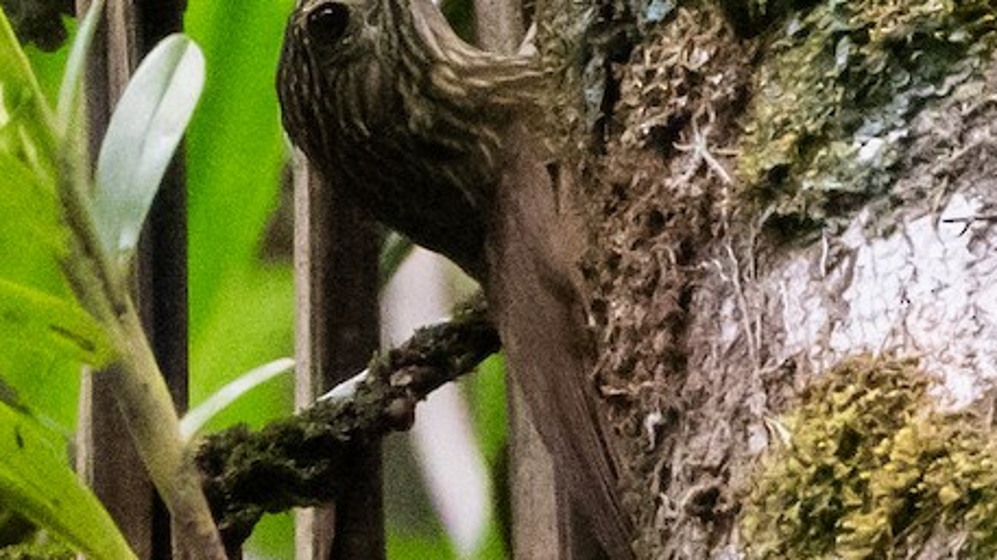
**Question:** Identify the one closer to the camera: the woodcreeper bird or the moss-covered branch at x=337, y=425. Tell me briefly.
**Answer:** The moss-covered branch is nearer the lens.

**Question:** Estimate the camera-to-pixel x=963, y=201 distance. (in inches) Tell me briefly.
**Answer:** Close to 25.5 inches.

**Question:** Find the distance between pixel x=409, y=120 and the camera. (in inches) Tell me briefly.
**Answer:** Its depth is about 37.6 inches.

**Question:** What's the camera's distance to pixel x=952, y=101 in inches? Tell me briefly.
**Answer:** 25.7 inches.

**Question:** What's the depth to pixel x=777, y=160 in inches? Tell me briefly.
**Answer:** Pixel x=777, y=160 sits about 26.4 inches away.

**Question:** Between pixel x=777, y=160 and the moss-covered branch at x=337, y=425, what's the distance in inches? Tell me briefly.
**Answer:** 7.9 inches or so.

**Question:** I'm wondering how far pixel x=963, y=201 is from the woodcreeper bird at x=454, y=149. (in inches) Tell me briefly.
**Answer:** I get 13.1 inches.

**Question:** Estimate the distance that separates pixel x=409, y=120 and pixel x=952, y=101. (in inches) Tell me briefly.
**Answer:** Straight line: 12.6 inches.

